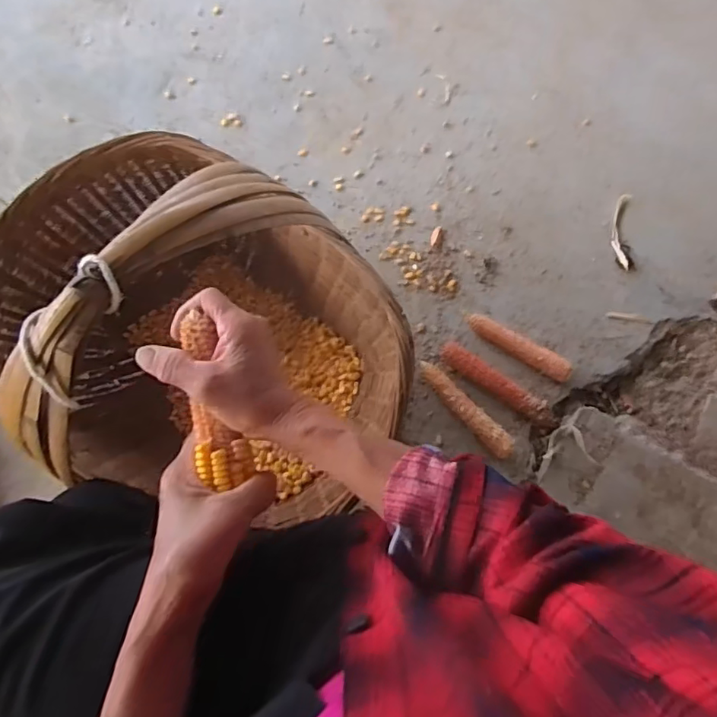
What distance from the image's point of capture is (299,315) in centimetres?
86.6

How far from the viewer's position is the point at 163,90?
3.310ft

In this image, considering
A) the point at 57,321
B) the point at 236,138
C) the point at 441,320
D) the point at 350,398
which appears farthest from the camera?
the point at 236,138

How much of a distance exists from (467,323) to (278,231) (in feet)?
1.14

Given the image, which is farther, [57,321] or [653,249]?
[653,249]

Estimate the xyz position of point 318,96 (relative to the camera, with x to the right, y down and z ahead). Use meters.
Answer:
(-0.076, -0.516, 1.024)

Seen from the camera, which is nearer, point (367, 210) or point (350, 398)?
point (350, 398)

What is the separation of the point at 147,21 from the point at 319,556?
1107 millimetres

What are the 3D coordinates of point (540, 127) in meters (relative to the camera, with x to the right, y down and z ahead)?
(0.357, -0.451, 0.997)

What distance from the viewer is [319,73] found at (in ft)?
3.41

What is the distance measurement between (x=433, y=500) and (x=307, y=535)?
0.14 m

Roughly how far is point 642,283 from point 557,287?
154mm

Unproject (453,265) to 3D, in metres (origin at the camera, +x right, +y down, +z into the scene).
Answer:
(0.166, -0.163, 0.927)

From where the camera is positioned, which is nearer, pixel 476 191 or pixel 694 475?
pixel 694 475

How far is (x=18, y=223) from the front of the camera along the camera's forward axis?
696mm

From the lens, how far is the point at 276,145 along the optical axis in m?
0.99

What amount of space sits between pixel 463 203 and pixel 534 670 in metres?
0.84

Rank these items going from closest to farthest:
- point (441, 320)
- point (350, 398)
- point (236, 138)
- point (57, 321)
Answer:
point (57, 321), point (350, 398), point (441, 320), point (236, 138)

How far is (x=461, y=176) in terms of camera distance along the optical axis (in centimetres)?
97.4

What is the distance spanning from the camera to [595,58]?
1.03 meters

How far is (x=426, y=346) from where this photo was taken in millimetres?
880

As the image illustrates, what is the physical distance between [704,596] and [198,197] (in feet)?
1.56

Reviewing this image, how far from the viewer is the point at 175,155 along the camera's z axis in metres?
0.76
